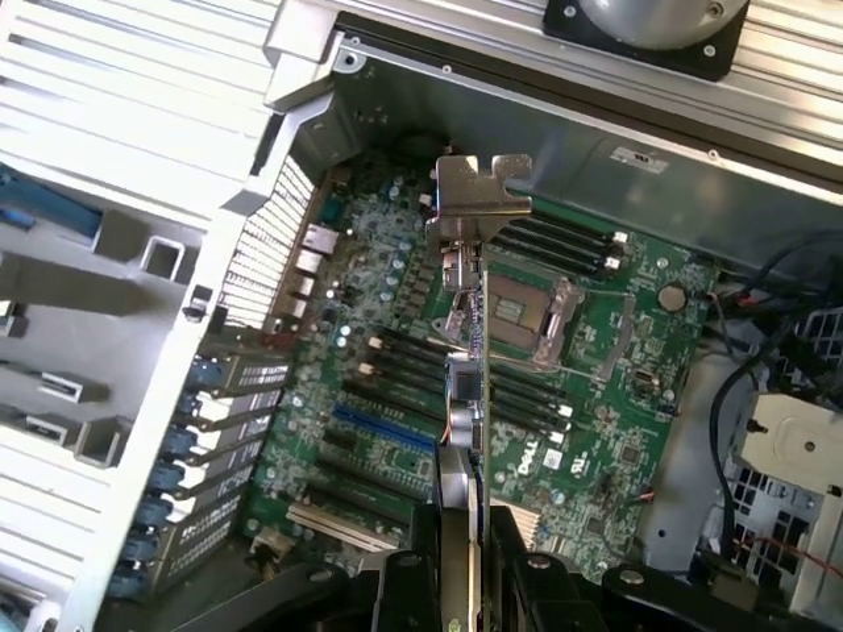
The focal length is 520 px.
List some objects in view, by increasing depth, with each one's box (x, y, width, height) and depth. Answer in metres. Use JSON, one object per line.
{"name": "beige plastic part", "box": [740, 395, 103, 99], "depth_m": 0.294}
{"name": "black RAM slot", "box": [491, 403, 65, 31], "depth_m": 0.387}
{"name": "black RAM slot", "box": [493, 391, 71, 34], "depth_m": 0.389}
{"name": "black RAM slot", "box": [510, 216, 108, 39], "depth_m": 0.391}
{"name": "green motherboard", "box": [241, 154, 477, 425], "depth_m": 0.391}
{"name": "black RAM slot", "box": [490, 369, 75, 35], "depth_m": 0.391}
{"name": "blue expansion slot", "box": [333, 404, 102, 48], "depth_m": 0.391}
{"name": "black RAM slot", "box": [307, 481, 103, 46], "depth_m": 0.393}
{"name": "black RAM slot", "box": [491, 365, 74, 34], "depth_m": 0.393}
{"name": "black RAM slot", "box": [316, 454, 111, 48], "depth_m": 0.394}
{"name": "CPU socket", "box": [445, 274, 140, 91], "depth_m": 0.394}
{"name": "black RAM slot", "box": [342, 379, 103, 48], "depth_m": 0.396}
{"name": "black RAM slot", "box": [382, 341, 63, 28], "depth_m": 0.396}
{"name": "black RAM slot", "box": [527, 211, 87, 34], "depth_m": 0.397}
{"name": "black RAM slot", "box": [382, 329, 67, 29], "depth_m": 0.397}
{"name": "black RAM slot", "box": [373, 363, 71, 32], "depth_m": 0.398}
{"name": "black RAM slot", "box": [370, 350, 75, 32], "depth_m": 0.398}
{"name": "black RAM slot", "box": [493, 234, 109, 42], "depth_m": 0.399}
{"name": "black RAM slot", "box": [501, 225, 105, 42], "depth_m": 0.401}

